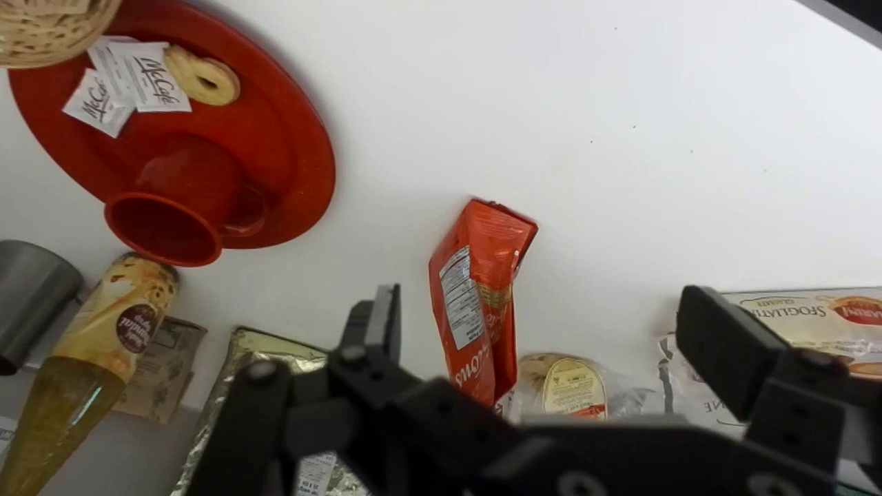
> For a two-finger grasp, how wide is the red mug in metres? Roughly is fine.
0.11 m
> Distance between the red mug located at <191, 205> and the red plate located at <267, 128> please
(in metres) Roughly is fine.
0.09 m
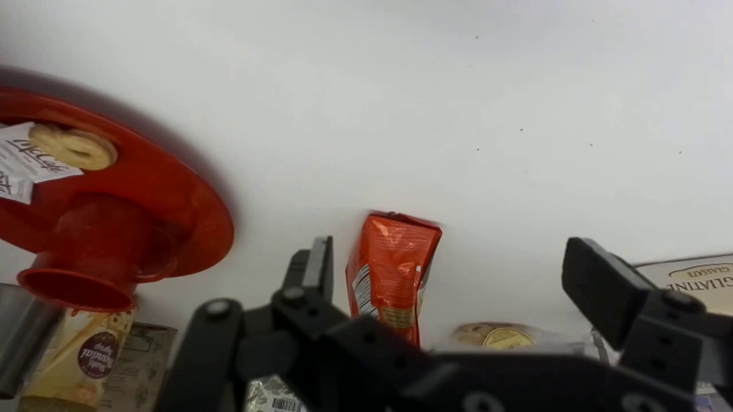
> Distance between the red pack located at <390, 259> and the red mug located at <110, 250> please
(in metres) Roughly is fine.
0.24 m
